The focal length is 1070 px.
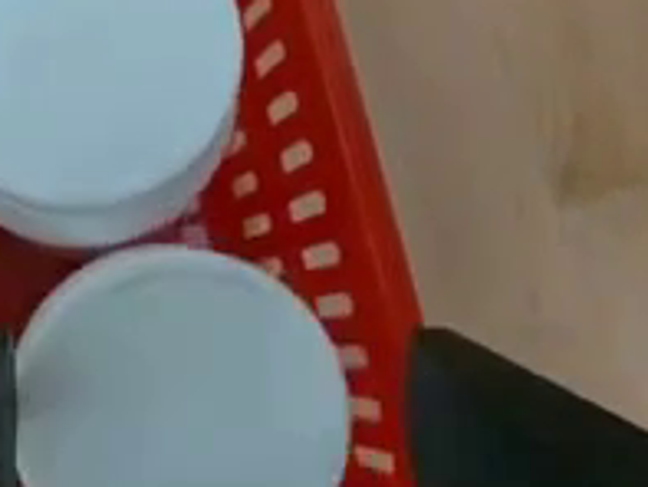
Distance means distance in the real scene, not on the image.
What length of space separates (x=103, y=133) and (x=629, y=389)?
12.2 cm

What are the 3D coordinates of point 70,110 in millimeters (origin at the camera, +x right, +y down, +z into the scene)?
(-27, -14, 111)

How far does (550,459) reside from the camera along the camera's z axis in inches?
3.21

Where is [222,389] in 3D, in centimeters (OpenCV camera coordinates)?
(-1.1, 1.5, 11.1)

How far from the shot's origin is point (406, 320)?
129 millimetres

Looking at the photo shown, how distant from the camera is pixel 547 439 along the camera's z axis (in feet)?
0.28

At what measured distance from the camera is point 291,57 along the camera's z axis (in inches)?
5.22

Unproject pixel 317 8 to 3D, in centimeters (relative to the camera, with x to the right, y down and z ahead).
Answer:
(-0.1, -2.9, 13.0)

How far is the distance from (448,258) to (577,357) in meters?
0.03

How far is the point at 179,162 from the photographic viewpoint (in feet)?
0.37

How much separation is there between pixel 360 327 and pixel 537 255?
2.91 inches

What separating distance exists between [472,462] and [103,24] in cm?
5.7

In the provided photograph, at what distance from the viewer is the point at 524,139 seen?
0.651 ft

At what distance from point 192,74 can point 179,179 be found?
0.01 meters

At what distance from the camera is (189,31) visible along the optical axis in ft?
0.37

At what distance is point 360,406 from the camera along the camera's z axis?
0.13 m

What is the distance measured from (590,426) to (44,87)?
0.06 m

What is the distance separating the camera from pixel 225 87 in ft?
0.38
